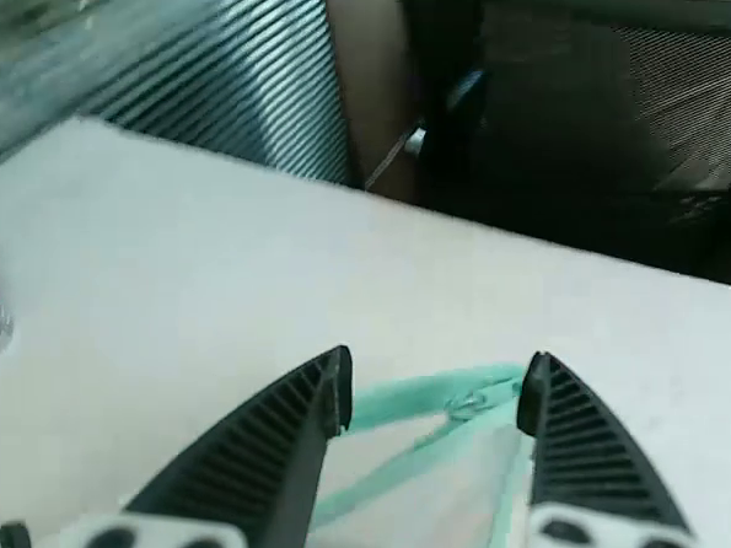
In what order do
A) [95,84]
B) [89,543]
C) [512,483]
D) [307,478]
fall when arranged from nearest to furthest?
[89,543] → [307,478] → [512,483] → [95,84]

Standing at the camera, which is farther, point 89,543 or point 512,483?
point 512,483

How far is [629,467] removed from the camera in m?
0.089

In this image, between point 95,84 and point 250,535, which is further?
point 95,84

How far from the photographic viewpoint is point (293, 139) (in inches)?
45.67

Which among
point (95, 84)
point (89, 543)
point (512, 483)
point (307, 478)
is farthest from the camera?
point (95, 84)

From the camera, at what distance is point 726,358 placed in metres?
0.409

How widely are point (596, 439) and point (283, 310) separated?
0.387 m

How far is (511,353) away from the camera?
42.5 centimetres

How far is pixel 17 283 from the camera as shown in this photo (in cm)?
51.0

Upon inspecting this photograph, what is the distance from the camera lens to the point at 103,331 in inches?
18.41

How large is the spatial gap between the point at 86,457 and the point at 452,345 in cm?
27.6

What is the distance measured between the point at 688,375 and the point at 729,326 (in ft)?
0.207

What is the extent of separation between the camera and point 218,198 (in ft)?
1.869

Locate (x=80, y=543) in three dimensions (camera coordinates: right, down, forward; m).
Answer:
(-0.037, 0.035, 0.073)

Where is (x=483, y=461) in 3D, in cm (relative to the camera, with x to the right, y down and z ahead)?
(7.9, 12.6, 37.0)

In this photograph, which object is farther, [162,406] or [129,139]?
[129,139]

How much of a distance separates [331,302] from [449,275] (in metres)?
0.105

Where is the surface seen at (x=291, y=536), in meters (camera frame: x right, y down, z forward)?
(-0.013, 0.045, 0.095)

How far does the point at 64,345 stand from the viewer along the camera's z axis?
460 millimetres

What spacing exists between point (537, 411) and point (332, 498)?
27.9 centimetres

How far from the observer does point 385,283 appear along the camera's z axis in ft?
1.574

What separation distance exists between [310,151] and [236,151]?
0.231 meters
